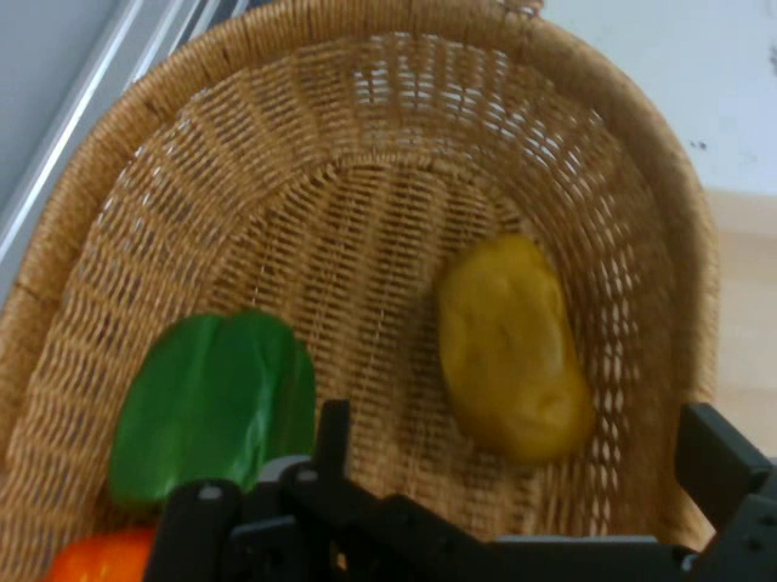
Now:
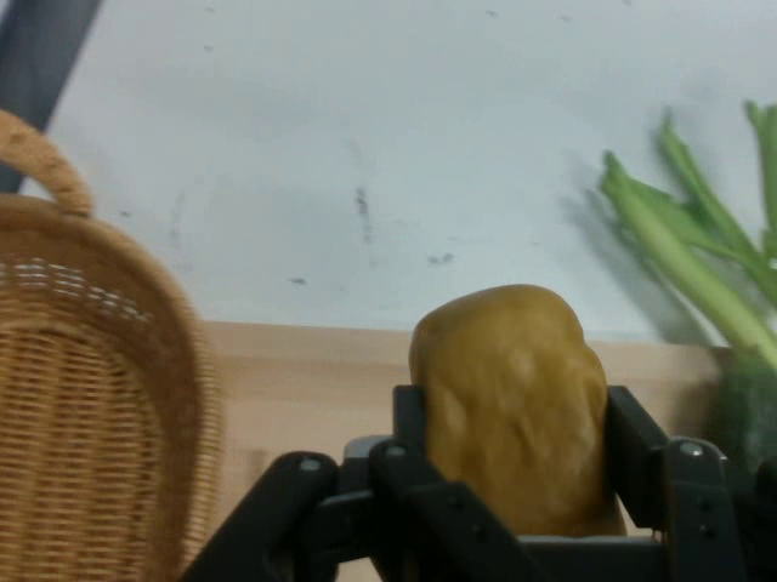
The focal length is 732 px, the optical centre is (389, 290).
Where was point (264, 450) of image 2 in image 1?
hidden
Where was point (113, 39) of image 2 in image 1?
out of view
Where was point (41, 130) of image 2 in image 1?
out of view
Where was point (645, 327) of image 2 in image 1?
out of view
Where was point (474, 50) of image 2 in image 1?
out of view
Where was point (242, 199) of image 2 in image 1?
[629, 50]
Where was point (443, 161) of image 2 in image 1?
out of view
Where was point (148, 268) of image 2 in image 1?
[613, 76]
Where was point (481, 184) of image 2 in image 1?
out of view
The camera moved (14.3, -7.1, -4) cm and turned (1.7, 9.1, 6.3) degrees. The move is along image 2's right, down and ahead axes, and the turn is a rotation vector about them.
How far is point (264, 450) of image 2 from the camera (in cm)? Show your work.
Match in image 1: hidden, so can't triangulate
Depth ≈ 38.6 cm
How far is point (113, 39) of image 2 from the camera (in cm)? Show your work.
Match in image 1: out of view, so can't triangulate
Depth ≈ 51.2 cm
